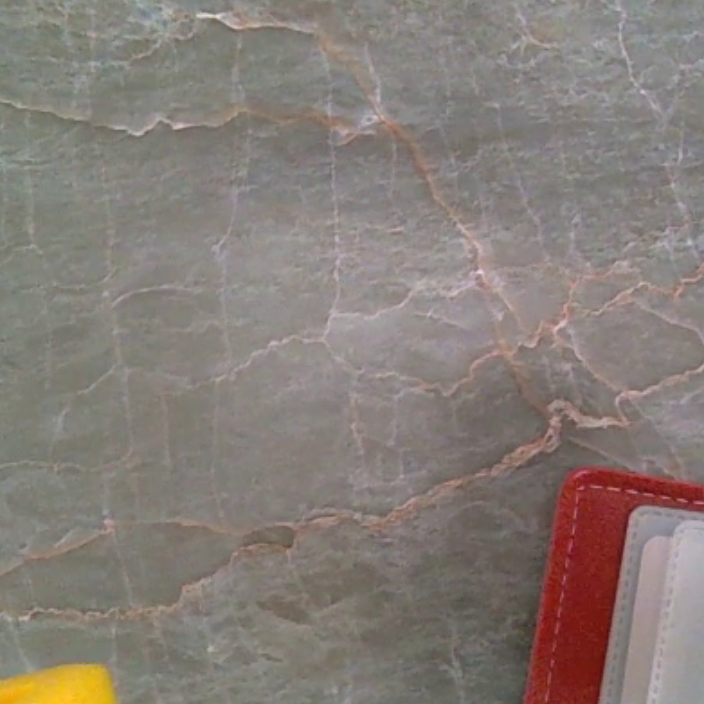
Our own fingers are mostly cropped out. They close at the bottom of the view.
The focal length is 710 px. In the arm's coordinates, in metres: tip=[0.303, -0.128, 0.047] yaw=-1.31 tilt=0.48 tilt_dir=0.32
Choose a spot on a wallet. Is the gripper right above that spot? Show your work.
Wallet: pixel (695, 602)
Going straight down, the gripper lands at: (470, 612)
Error right in the picture ≈ 0.041 m
Error up in the picture ≈ 0.002 m
Picture right, in the arm's axes = (cos(yaw), sin(yaw)) = (cos(-1.31), sin(-1.31)) = (0.258, -0.966)
Picture up, in the arm's axes = (-sin(yaw), cos(yaw)) = (0.966, 0.258)
Move = error right × picture right + error up × picture up = 0.041 × (0.258, -0.966) + 0.002 × (0.966, 0.258) = (0.013, -0.039) m
New position = tip + move = (0.303, -0.128) + (0.013, -0.039) = (0.316, -0.167) m
Distance to move = √(0.013² + (-0.039)²) = 0.041 m
Lined up (within 0.02 m)? 0.041 ≥ 0.02, so no
